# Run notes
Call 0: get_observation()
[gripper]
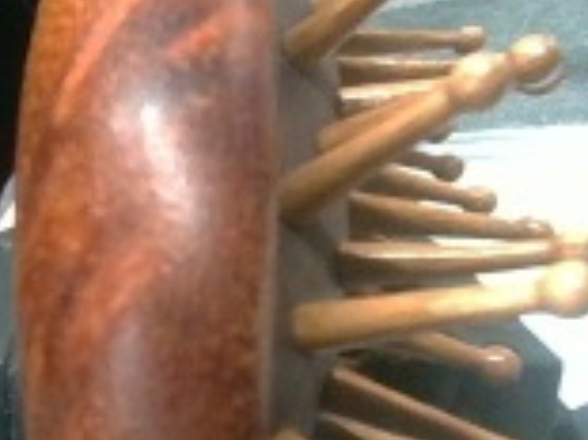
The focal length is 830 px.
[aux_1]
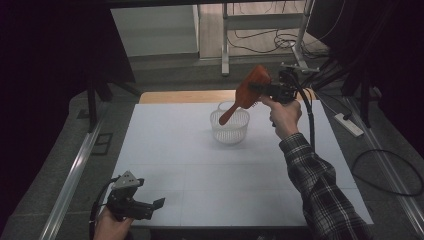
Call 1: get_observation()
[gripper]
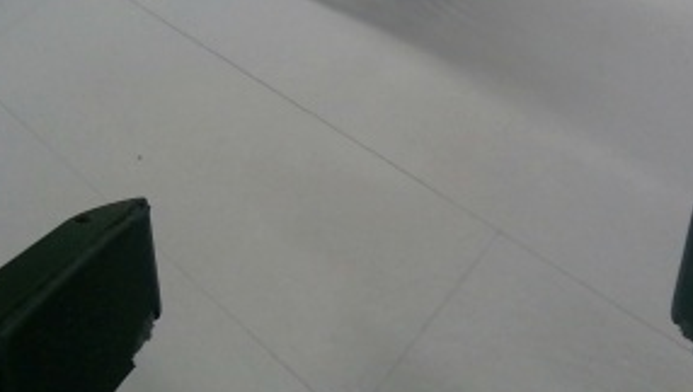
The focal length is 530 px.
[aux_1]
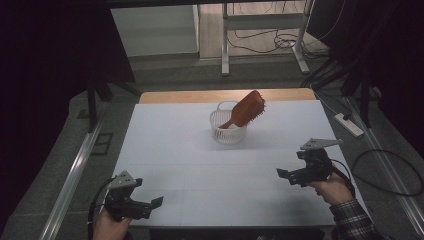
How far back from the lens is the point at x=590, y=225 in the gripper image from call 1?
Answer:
20.2 centimetres
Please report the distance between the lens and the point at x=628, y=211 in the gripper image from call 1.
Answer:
20.2 centimetres
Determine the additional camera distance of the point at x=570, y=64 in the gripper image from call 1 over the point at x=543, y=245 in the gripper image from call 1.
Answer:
3.8 centimetres
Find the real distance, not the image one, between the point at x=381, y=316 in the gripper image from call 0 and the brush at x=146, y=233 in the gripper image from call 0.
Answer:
2.2 centimetres
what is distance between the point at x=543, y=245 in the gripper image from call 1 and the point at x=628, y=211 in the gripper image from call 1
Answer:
3.7 centimetres
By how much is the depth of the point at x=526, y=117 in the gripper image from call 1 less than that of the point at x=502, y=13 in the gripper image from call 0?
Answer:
128.0 centimetres
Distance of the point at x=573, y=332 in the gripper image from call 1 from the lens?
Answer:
18.5 centimetres
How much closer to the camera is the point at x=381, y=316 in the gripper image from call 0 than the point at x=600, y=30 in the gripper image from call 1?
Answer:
17.9 centimetres
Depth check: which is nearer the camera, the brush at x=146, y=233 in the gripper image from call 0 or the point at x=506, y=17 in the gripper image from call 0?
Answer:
the brush at x=146, y=233 in the gripper image from call 0
